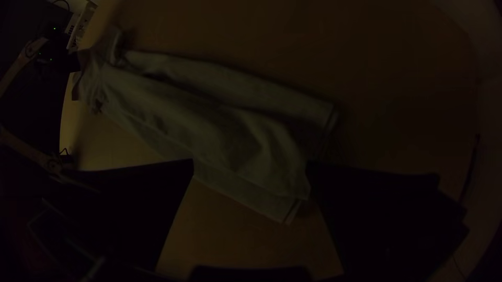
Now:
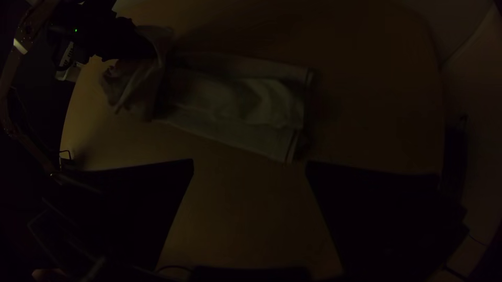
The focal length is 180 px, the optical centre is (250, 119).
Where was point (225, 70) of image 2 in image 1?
[216, 90]
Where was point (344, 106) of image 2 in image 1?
[367, 163]
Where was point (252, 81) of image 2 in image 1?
[250, 118]
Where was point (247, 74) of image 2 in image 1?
[245, 101]
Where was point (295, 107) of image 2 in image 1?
[303, 175]
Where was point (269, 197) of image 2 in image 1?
[258, 246]
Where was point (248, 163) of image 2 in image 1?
[239, 212]
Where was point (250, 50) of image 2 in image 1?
[253, 62]
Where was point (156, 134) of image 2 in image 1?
[140, 156]
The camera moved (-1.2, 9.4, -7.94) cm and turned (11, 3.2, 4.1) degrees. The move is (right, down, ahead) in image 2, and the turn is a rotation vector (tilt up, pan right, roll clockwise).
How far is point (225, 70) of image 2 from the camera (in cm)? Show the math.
Same point in image 1: (216, 90)
Lens distortion: small
Corrected for the turn = (216, 90) rotated by (-11, -3.2, -4.1) degrees = (205, 128)
Shift in y = 128 − 70 = 58 px
Pixels from centre = 128 − 119 = 9 px
Depth = (focal length × move down − pixels from centre × move ahead) ÷ shift = (180 × 9.4 − 9 × (-7.94)) ÷ 58 = (1692 − (-71.46)) ÷ 58 = 1763.46 ÷ 58 = 30.4 cm
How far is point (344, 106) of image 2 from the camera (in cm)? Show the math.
Same point in image 1: (367, 163)
Lens distortion: too large to triangulate
Estimated depth ≈ 24.7 cm
